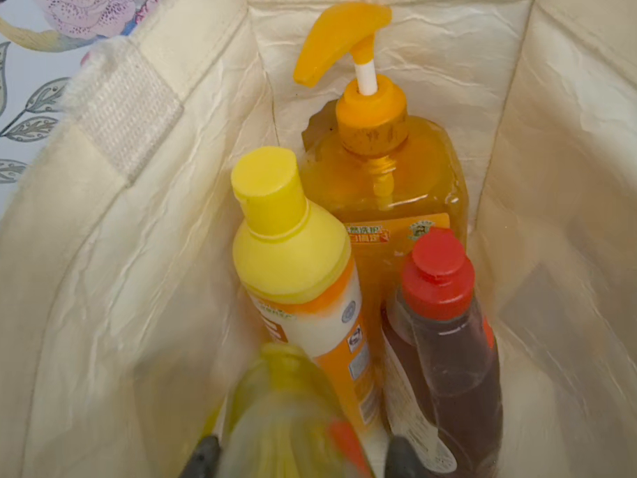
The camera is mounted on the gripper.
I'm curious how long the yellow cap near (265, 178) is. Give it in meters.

0.035 m

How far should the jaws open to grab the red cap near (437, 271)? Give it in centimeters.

2.8 cm

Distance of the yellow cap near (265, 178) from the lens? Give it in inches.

7.2 in

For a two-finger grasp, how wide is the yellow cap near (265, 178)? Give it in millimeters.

24 mm

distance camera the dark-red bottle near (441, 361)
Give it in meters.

0.202 m

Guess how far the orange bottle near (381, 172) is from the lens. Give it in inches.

9.3 in

